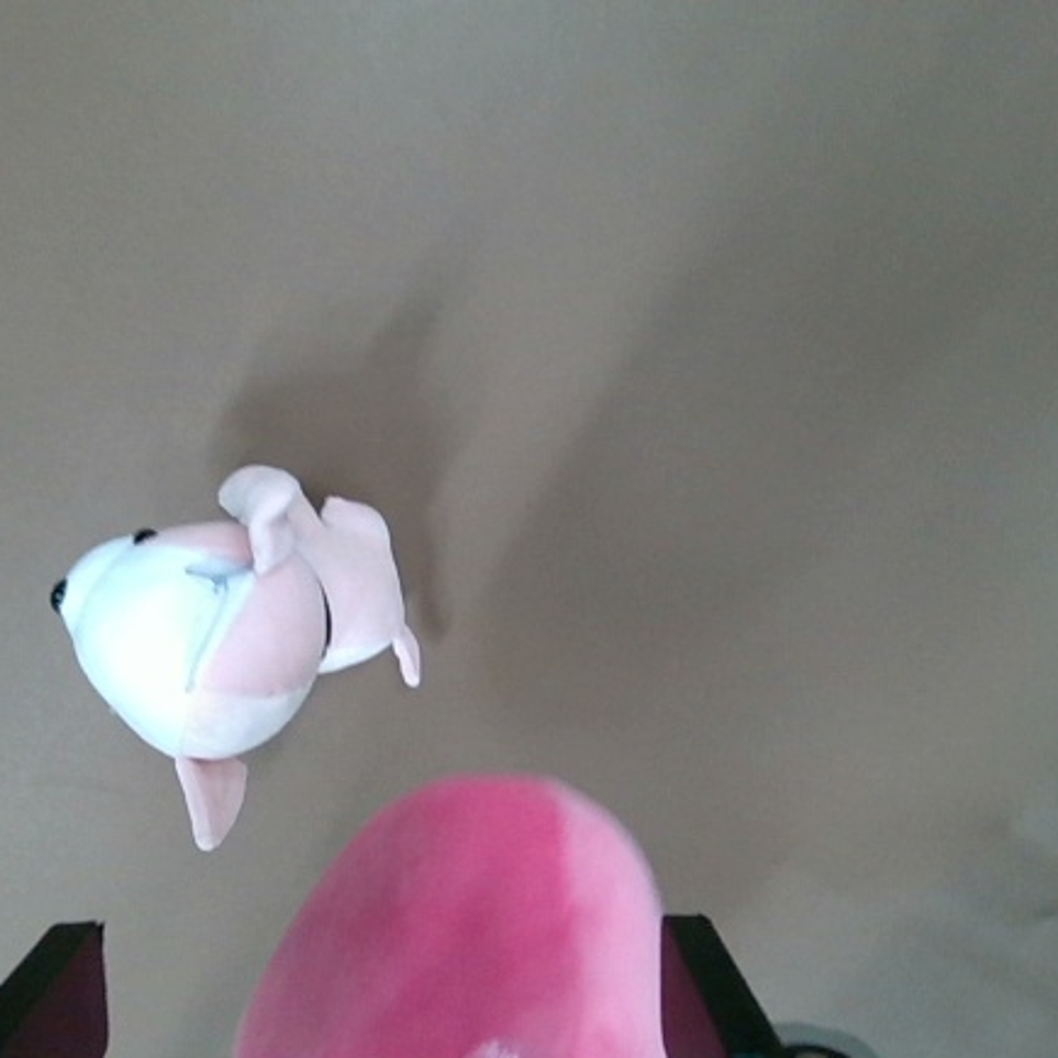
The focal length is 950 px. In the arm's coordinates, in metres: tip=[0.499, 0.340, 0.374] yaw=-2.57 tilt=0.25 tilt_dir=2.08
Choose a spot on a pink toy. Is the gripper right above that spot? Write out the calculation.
Pink toy: at (203, 627)
Where the gripper would land: (426, 451)
Error right in the picture ≈ -0.085 m
Error up in the picture ≈ -0.032 m
Picture right, in the arm's axes = (cos(yaw), sin(yaw)) = (cos(-2.57), sin(-2.57)) = (-0.841, -0.541)
Picture up, in the arm's axes = (-sin(yaw), cos(yaw)) = (0.541, -0.841)
Move = error right · picture right + error up · picture up = -0.085 · (-0.841, -0.541) + (-0.032) · (0.541, -0.841) = (0.054, 0.073) m
Target = tip + move = (0.499, 0.340) + (0.054, 0.073) = (0.553, 0.413) m
Length of the move = √(0.054² + 0.073²) = 0.091 m
Lined up (within 0.02 m)? 0.091 ≥ 0.02, so no
